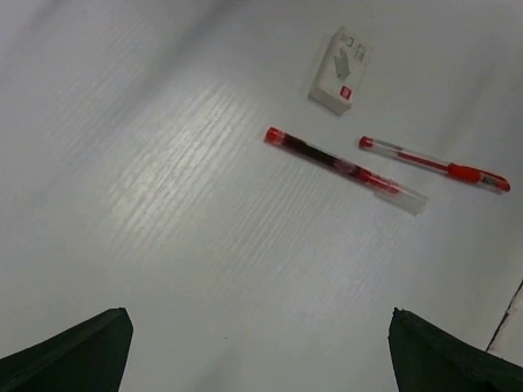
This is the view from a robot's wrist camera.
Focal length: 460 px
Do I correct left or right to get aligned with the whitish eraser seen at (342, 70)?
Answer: Confirmed: right.
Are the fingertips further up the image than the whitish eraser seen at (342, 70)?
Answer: No.
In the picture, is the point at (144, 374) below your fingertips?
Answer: Yes.
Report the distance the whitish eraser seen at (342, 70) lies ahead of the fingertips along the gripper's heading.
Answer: The whitish eraser seen at (342, 70) is 9.5 inches ahead.
